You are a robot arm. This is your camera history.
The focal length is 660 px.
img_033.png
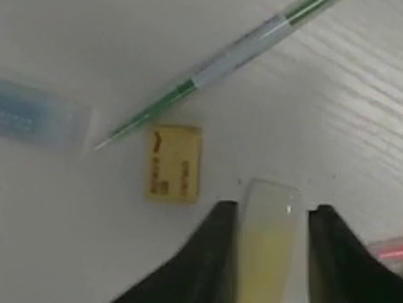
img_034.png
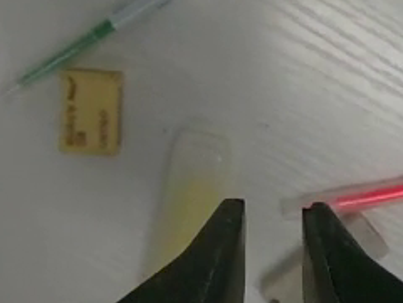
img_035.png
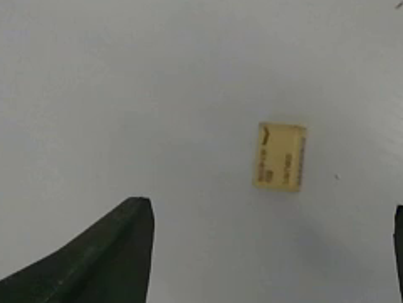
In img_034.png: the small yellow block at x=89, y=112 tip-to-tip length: 3.3 centimetres
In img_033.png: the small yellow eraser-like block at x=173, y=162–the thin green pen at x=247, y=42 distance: 6.0 centimetres
